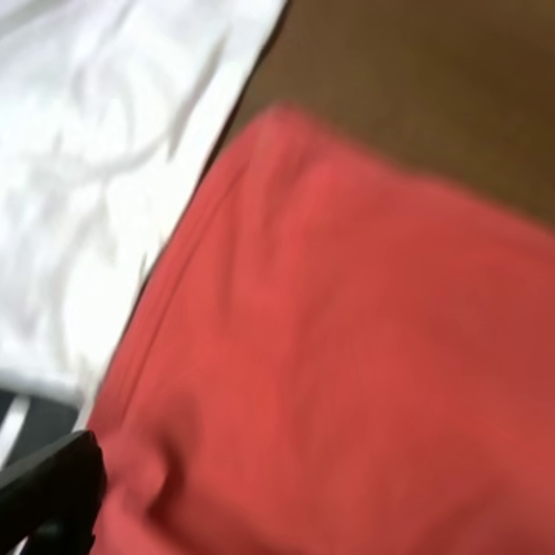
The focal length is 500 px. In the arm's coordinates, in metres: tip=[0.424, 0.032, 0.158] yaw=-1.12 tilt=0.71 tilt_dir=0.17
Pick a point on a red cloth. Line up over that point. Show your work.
Red cloth: pixel (384, 355)
Where the gripper would land: (269, 413)
Offset right in the image ≈ 0.060 m
Offset up in the image ≈ 0.031 m
Image right, in the arm's axes = (cos(yaw), sin(yaw)) = (cos(-1.12), sin(-1.12)) = (0.436, -0.900)
Image up, in the arm's axes = (-sin(yaw), cos(yaw)) = (0.900, 0.436)
Move = offset right * image right + offset up * image up = 0.060 * (0.436, -0.900) + 0.031 * (0.900, 0.436) = (0.054, -0.040) m
Goal = tip + move = (0.424, 0.032) + (0.054, -0.040) = (0.478, -0.008) m
Length of the move = sqrt(0.054^2 + (-0.040)^2) = 0.067 m
Lined up already (within 0.02 m)? 0.067 >= 0.02, so no
